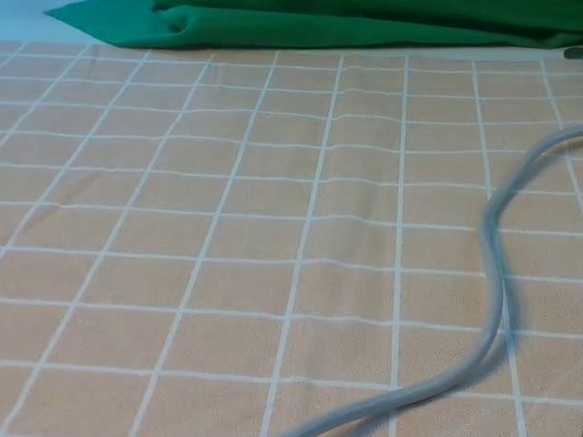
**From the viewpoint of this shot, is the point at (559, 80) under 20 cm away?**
No

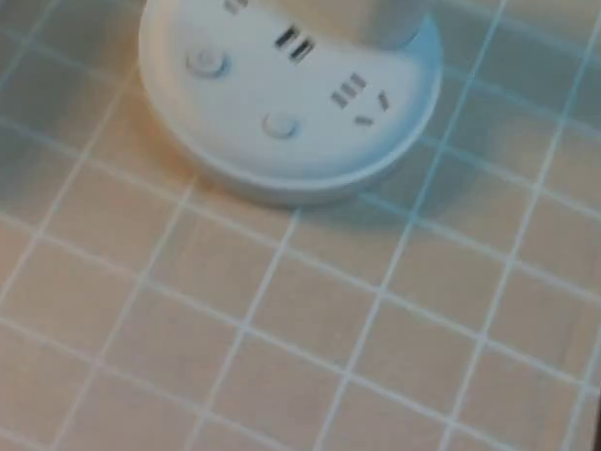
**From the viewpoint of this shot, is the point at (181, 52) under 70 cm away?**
Yes

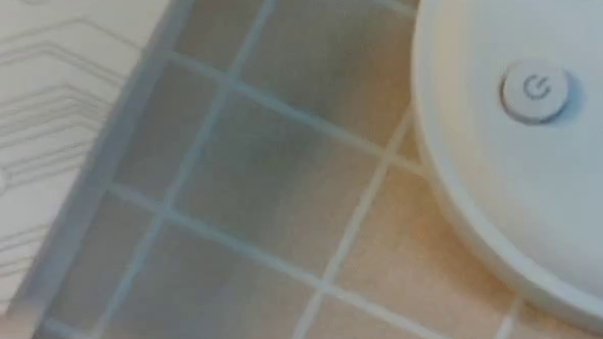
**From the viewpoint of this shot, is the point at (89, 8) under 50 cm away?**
Yes

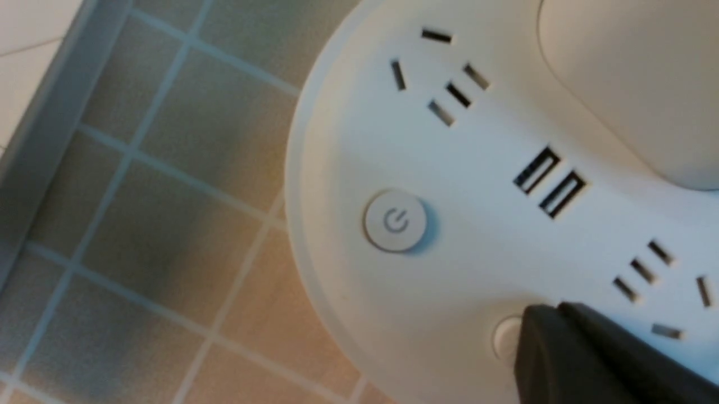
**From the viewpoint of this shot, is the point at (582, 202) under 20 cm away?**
Yes

